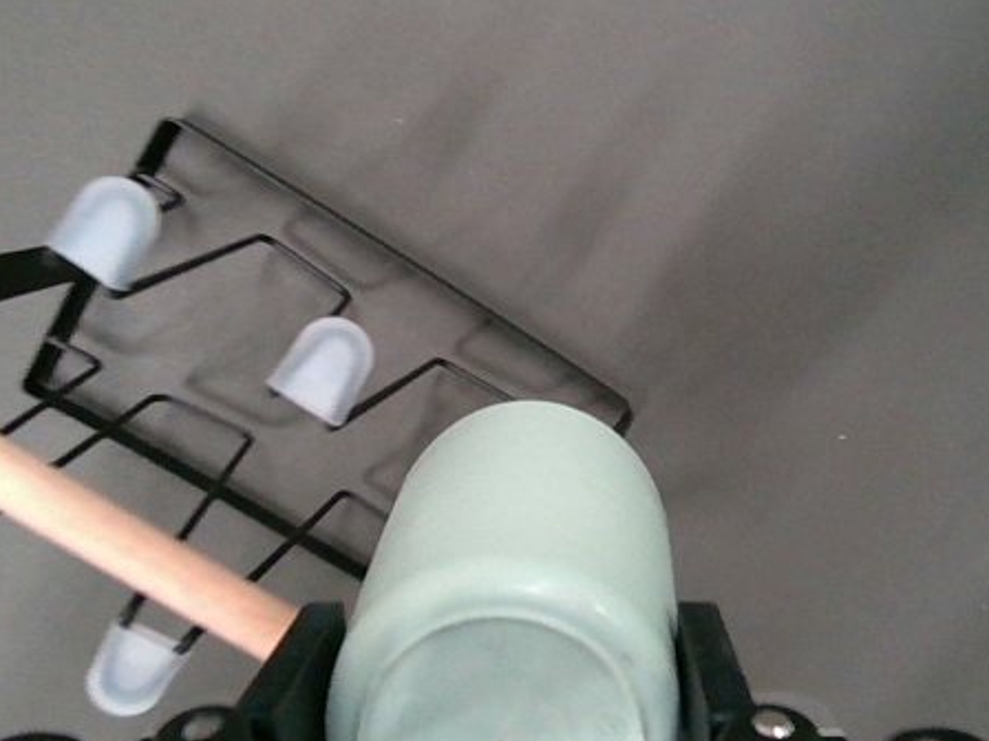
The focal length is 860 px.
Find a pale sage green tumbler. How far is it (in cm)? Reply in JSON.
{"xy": [502, 704], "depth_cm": 13.2}
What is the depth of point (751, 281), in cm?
37.3
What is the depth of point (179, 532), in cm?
37.5
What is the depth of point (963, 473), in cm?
39.8
